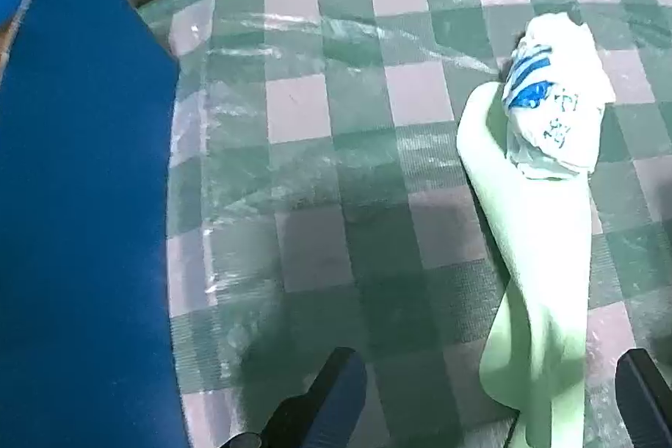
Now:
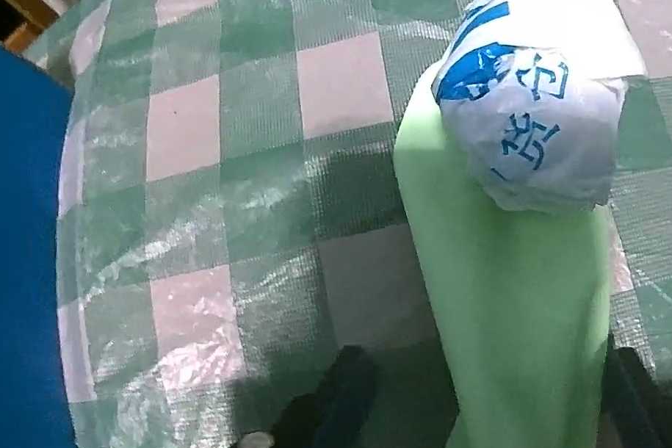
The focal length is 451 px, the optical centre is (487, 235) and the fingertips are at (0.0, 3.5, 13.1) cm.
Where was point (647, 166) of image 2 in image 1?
[612, 159]
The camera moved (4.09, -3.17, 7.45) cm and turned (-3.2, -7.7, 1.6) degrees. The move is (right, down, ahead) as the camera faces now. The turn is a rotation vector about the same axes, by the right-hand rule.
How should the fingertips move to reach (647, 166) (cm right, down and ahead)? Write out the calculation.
In image 1: (612, 159)
Lens distortion: small
Corrected for the turn = (612, 159) rotated by (3.2, 7.7, -1.6) degrees = (679, 124)
Parallax in y = 124 - 166 = -42 px
Pixels from centre = 124 - 235 = -111 px
Depth = (focal length * move down - pixels from centre * move ahead) / parallax = (451 * (-3.17) - (-111) * 7.45) / (-42) = (-1429.67 - (-826.95)) / (-42) = -602.72 / (-42) = 14.4 cm
Right of the camera ≈ 5.4 cm
Down from the camera ≈ -2.3 cm
Offset = (right, down, depth) - fingertips = (5.4, -2.3, 14.4) - (0.0, 3.5, 13.1) = (5.4, -5.8, 1.3) cm
Between the fingers? no
